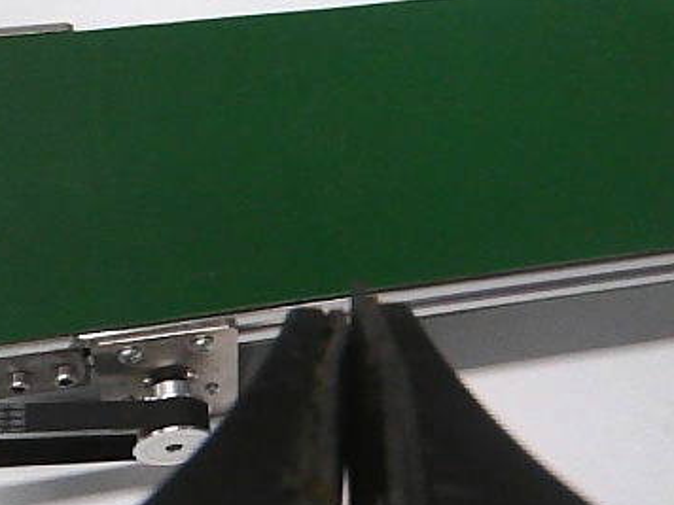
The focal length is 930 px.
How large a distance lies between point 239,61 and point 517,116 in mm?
120

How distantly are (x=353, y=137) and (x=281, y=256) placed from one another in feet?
0.210

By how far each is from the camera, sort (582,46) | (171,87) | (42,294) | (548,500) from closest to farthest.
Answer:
(548,500) → (42,294) → (171,87) → (582,46)

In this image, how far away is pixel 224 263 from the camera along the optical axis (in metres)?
0.335

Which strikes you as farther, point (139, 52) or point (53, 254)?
point (139, 52)

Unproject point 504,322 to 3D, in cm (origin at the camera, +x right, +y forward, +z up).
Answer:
(6.6, 37.1, -2.7)

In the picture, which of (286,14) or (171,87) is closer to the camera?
(171,87)

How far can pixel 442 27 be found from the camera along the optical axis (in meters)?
0.409

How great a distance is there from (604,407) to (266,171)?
0.170 metres

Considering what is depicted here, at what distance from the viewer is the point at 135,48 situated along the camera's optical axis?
392mm

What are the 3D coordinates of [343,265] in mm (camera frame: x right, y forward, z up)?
(2, 337, -5)

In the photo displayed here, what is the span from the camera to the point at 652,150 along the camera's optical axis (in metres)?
0.374

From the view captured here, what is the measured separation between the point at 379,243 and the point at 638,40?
16.5 cm

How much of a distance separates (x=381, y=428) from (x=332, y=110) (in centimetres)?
29.2

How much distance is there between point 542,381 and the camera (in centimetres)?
39.5

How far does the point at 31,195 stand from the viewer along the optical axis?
347 mm

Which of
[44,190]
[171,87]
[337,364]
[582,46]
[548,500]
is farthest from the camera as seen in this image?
[582,46]

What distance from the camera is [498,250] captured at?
344 millimetres

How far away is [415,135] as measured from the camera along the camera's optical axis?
0.373 m

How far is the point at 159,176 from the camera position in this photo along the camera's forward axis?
0.355 meters

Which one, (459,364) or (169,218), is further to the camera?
(459,364)

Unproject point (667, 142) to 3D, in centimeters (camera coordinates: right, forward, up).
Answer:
(13.5, 37.7, 4.5)

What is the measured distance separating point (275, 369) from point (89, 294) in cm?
23.4
